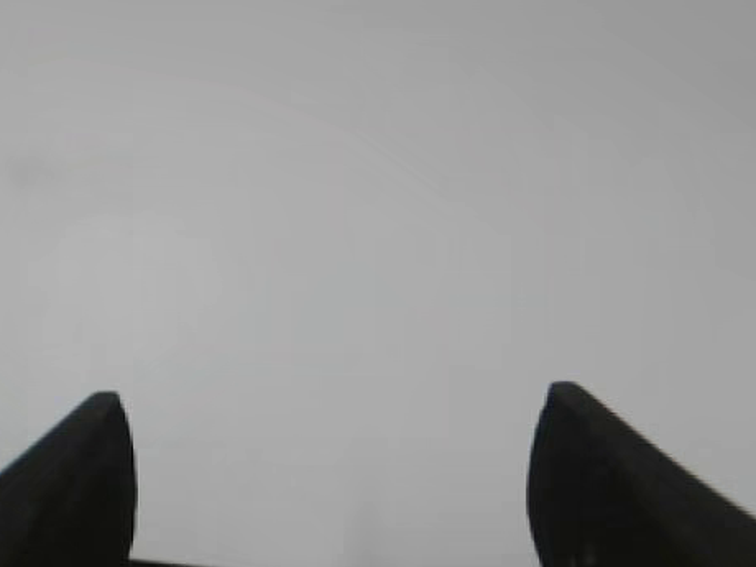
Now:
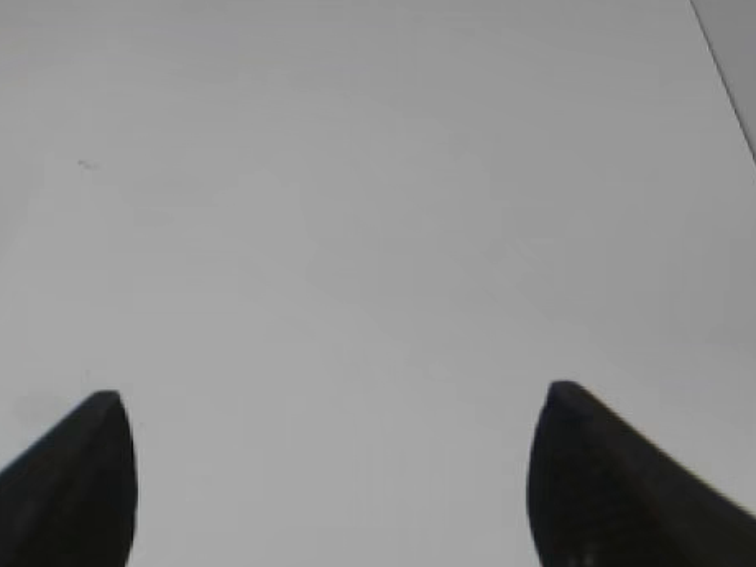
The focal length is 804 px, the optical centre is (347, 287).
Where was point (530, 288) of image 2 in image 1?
[616, 66]
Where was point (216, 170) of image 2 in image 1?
out of view
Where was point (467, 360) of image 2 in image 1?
[528, 158]
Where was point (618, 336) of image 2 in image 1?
[713, 135]
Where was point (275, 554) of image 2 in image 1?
[295, 373]
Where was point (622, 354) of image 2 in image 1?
[713, 159]
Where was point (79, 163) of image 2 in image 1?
out of view
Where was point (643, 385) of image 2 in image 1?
[731, 199]
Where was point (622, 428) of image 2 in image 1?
on the gripper
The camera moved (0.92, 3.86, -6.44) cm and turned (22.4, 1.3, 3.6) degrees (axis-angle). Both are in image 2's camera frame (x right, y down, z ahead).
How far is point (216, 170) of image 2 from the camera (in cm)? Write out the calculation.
Match in image 1: out of view, so can't triangulate
Depth by eye ~ 46.1 cm
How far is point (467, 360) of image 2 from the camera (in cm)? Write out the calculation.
Match in image 1: (528, 158)
Lens distortion: small
Corrected for the turn = (528, 158) rotated by (-22.4, -1.3, -3.6) degrees = (512, 466)
Shift in y = 466 - 360 = 106 px
Pixels from centre = 466 - 287 = 179 px
Depth = (focal length * move down - pixels from centre * move ahead) / shift = (804 * 3.86 - 179 * (-6.44)) / 106 = (3103.44 - (-1152.76)) / 106 = 4256.2 / 106 = 40.2 cm
